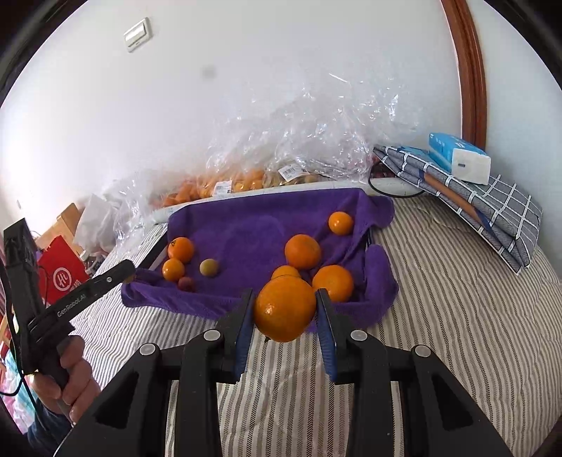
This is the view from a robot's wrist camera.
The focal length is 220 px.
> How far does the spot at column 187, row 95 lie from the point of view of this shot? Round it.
Somewhere near 0.40 metres.
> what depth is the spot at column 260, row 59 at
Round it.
Roughly 0.35 metres.
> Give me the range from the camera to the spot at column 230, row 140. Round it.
Close to 0.46 metres.
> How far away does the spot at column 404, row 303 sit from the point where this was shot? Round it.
About 0.19 metres from the camera.
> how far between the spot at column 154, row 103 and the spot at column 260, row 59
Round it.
It's about 0.30 metres.
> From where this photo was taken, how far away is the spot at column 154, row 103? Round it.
The camera is 0.41 metres from the spot at column 154, row 103.
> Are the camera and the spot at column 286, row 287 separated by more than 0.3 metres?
no
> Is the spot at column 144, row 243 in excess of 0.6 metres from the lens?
no
